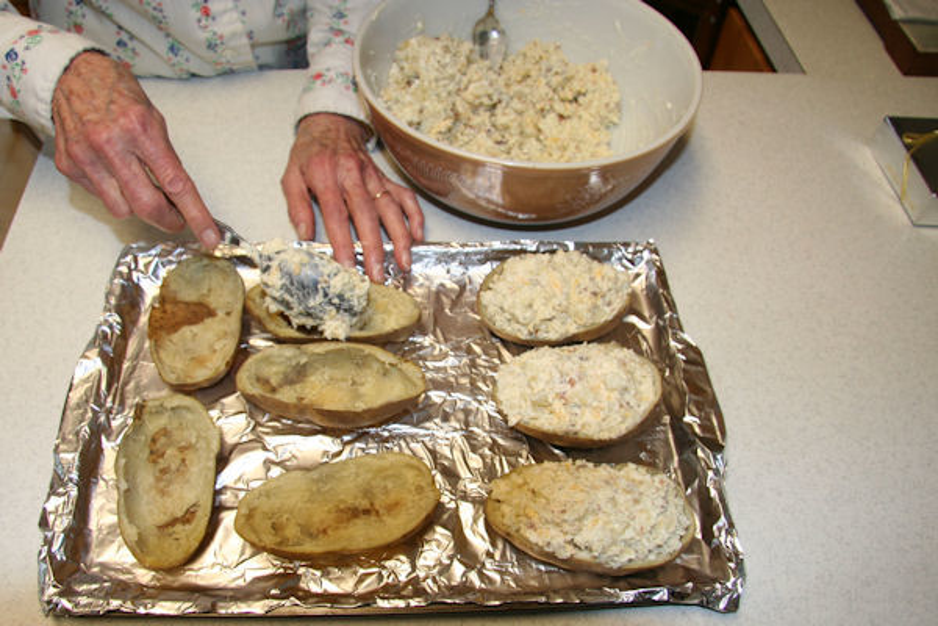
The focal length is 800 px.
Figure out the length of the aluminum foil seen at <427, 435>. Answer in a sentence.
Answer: The overall length of the aluminum foil seen at <427, 435> works out to 42.0 cm.
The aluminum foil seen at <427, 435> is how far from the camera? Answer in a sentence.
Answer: From where the picture was taken, the aluminum foil seen at <427, 435> is about 51.8 cm away.
